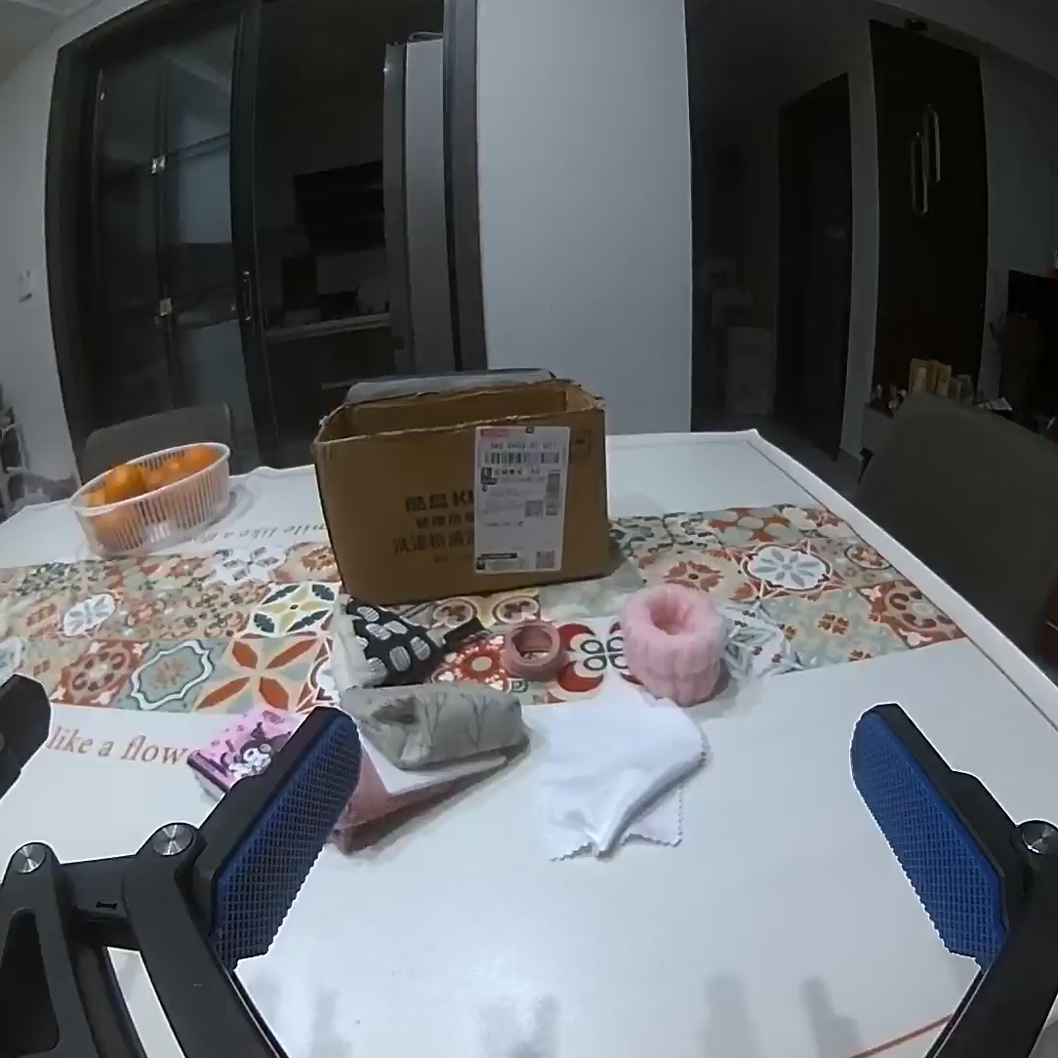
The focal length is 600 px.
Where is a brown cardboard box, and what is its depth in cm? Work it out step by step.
Position in the image: (402, 480)
Endpoints: (323, 506), (605, 477)
Size in pixels = sqrt((605 - 323)^2 + (506 - 477)^2) = 283 px
True size ≈ 22.8 cm
Depth = focal length * true size / size in pixels = 600 * 22.8 / 283 = 48.3 cm
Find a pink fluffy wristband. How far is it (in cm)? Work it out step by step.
Position in the image: (663, 634)
Endpoints: (625, 644), (723, 644)
Size in pixels = 723 - 625 = 98 px
True size ≈ 6.1 cm
Depth = focal length * true size / size in pixels = 600 * 6.1 / 98 = 37.3 cm
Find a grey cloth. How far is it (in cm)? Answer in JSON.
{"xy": [419, 726], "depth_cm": 30.6}
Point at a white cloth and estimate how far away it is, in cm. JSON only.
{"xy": [620, 753], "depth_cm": 33.9}
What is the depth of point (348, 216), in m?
3.104
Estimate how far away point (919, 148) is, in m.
2.025
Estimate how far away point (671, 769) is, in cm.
31.2
